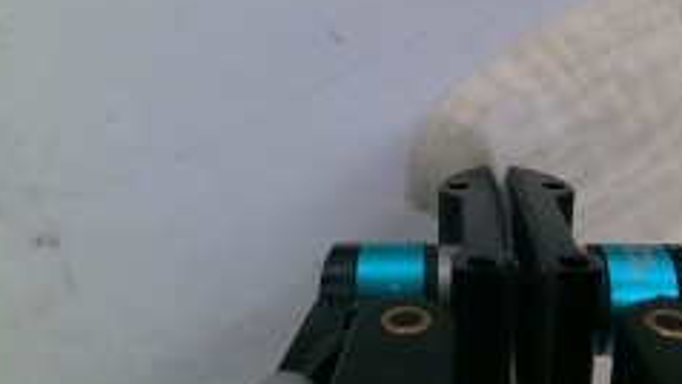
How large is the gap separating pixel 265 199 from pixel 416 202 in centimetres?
3.5

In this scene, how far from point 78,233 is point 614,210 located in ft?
0.386

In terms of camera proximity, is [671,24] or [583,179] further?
[671,24]

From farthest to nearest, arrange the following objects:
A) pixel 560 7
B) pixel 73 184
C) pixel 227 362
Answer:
pixel 560 7 > pixel 73 184 > pixel 227 362

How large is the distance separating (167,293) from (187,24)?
0.076 meters

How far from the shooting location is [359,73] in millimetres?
165

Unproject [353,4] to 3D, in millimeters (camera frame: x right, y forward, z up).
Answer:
(4, 178, 53)

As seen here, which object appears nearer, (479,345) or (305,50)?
(479,345)

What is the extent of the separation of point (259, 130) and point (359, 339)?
0.314ft

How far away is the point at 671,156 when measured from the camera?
144mm

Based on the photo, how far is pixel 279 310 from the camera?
134 millimetres

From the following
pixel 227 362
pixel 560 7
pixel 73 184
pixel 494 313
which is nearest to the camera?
pixel 494 313

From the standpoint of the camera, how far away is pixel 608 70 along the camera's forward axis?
0.158 metres

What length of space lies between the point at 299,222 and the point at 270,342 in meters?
0.028

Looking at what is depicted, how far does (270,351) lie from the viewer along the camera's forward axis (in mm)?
130

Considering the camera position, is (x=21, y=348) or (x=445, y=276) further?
(x=21, y=348)

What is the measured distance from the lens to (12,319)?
0.135 metres

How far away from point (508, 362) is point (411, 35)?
0.371 feet

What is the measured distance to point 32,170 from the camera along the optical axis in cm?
15.3

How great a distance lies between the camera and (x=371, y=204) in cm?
14.6

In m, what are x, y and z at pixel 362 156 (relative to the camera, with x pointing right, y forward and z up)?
(0.006, 0.153, 0.009)

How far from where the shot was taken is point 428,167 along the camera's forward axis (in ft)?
0.479

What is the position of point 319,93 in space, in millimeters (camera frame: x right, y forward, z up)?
(-5, 162, 25)
